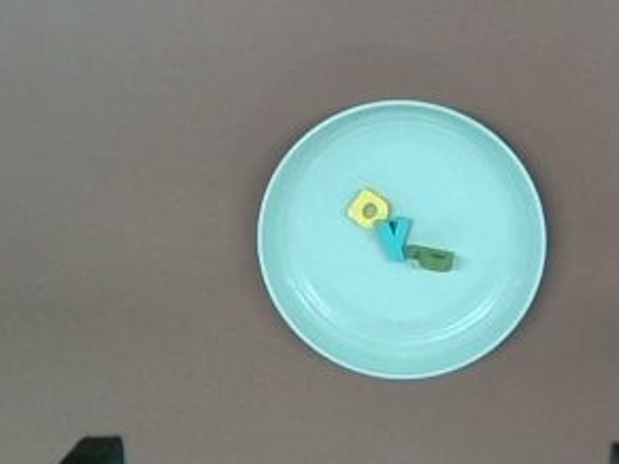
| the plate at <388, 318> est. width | 199 millimetres |
